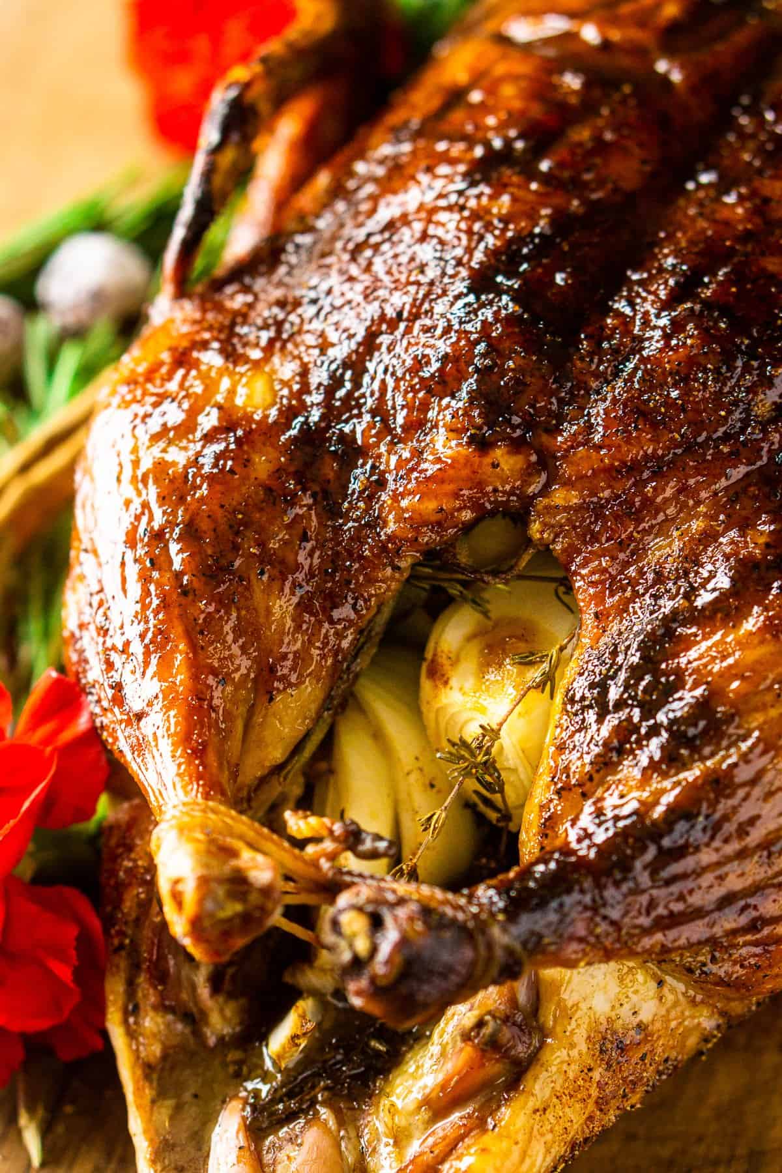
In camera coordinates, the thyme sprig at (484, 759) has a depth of 34.9 centimeters.
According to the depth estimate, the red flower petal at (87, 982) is 38.1 centimeters from the camera.
